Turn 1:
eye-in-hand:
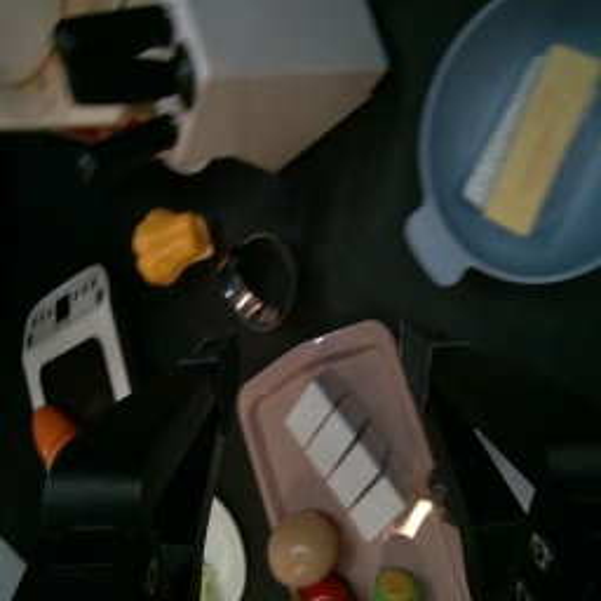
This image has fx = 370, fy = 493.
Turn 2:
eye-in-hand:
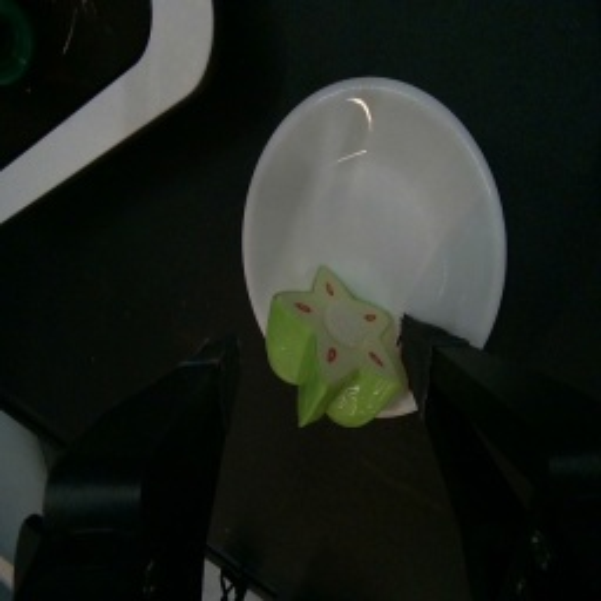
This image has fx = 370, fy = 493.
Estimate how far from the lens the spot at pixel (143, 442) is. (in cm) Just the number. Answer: 7.7
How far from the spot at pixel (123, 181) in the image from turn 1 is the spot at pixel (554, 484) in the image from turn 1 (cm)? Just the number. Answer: 42.3
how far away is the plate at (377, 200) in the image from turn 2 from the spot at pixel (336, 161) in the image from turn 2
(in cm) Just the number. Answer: 2.0
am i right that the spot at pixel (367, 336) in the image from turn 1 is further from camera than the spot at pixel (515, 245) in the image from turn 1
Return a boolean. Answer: true
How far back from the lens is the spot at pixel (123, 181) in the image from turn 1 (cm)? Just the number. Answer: 39.6
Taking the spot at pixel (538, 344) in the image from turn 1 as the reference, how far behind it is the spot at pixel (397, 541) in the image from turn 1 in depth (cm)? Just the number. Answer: 5.1
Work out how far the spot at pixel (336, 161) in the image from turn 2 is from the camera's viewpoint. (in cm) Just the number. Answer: 14.3
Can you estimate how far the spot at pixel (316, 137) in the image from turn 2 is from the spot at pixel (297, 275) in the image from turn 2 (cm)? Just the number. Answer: 4.3
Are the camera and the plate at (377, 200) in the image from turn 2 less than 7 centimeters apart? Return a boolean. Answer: false
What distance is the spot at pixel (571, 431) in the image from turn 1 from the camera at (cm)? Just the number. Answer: 7.3
